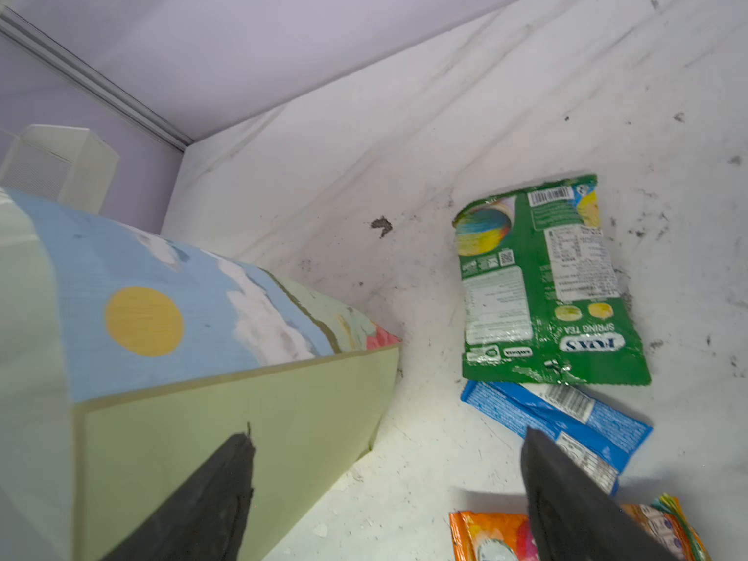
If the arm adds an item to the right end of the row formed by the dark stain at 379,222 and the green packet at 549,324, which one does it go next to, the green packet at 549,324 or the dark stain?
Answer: the green packet
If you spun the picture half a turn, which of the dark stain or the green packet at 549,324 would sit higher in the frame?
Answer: the green packet
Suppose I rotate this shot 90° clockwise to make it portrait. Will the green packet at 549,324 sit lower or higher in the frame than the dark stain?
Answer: lower
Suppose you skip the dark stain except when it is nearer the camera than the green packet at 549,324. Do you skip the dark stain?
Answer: yes
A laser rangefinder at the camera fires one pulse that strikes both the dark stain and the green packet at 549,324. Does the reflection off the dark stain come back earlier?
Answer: no
